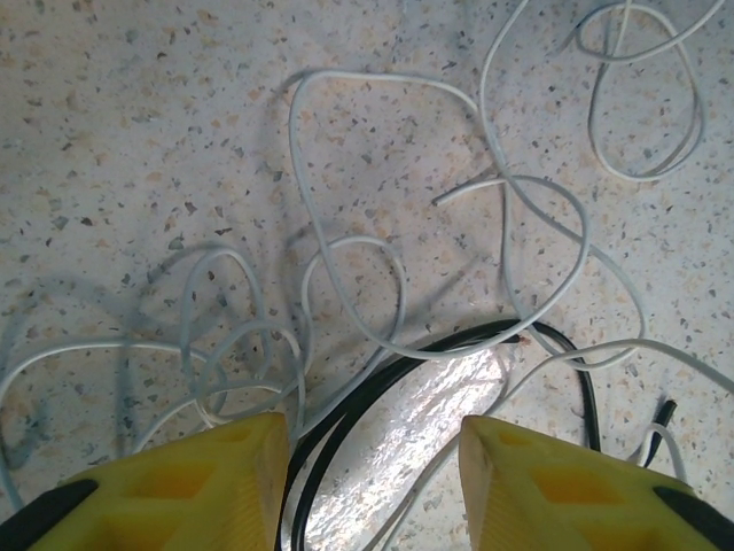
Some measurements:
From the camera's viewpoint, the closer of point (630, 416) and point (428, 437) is point (428, 437).
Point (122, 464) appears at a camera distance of 7 cm.
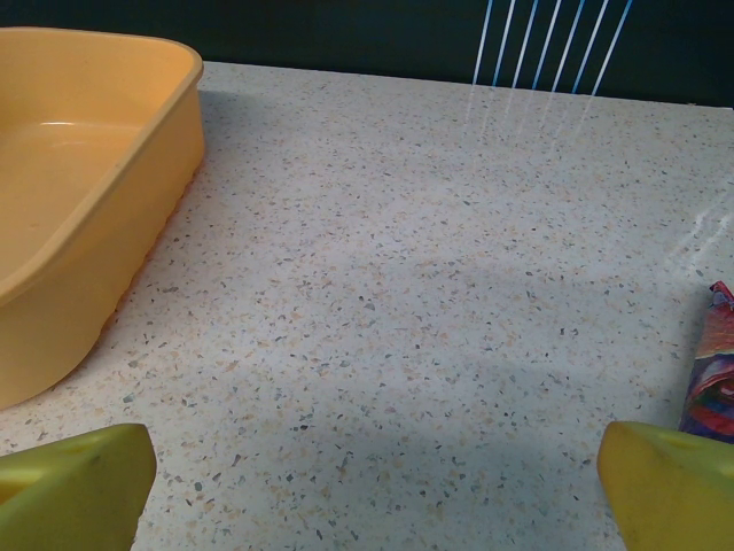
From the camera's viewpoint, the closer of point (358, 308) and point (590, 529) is point (590, 529).
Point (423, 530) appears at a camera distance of 16 cm.
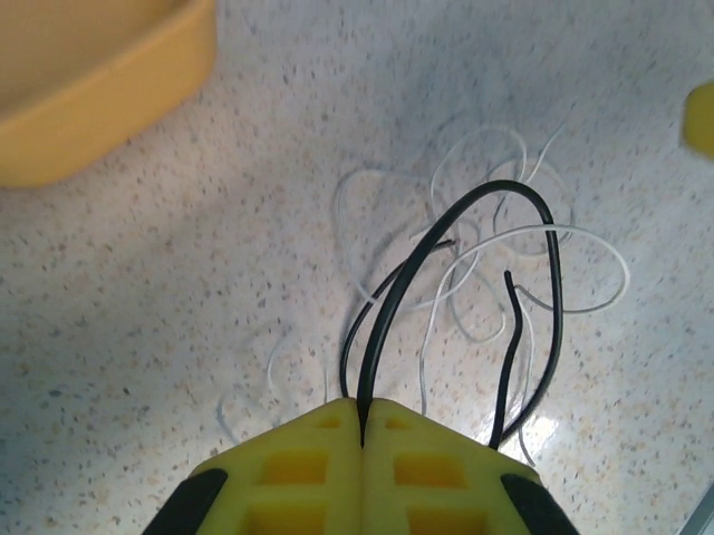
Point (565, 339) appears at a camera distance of 24 cm.
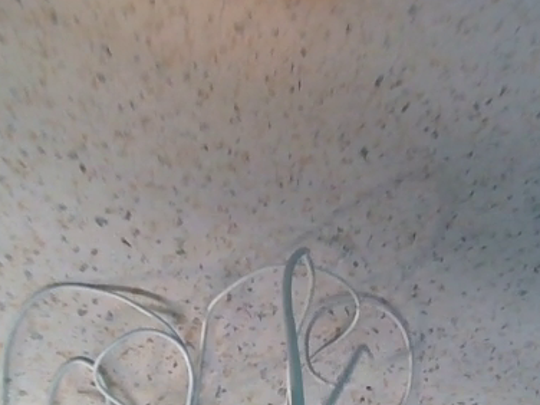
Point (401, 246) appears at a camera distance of 24 cm.
